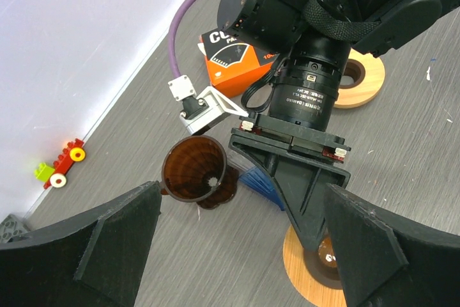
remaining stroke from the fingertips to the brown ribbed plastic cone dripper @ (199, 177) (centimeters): 19.3
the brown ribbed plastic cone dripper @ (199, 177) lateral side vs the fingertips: left
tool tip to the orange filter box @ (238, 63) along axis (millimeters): 363
